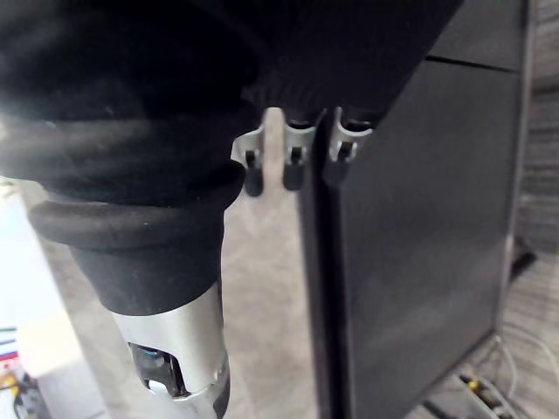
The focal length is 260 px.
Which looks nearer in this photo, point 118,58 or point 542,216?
point 118,58

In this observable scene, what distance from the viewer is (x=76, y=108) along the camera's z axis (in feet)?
0.136

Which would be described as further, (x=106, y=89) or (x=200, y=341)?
(x=200, y=341)

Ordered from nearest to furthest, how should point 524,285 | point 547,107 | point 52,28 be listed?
1. point 52,28
2. point 547,107
3. point 524,285

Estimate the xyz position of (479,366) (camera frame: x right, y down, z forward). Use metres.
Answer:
(0.529, 0.378, 0.667)

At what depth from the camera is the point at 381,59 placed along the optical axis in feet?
0.217

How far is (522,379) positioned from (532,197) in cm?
42.5

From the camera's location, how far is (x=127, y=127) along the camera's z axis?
0.143 feet

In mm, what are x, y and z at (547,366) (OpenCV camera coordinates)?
(586, 316, 545)

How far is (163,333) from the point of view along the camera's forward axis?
64 millimetres

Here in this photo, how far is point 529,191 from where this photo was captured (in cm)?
50.8

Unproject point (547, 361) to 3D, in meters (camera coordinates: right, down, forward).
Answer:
(0.584, 0.305, 0.543)

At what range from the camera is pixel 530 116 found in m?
0.483

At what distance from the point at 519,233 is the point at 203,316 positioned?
704 mm

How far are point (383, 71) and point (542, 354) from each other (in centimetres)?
79.7

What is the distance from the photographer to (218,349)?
0.244 ft

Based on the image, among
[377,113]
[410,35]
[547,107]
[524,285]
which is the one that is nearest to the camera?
[410,35]

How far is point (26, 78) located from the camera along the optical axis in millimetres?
38

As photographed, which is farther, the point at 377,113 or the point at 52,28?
the point at 377,113

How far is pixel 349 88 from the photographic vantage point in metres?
0.075

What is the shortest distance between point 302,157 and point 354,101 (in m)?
0.064

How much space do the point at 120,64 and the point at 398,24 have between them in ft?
0.186

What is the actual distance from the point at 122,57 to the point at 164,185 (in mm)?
22
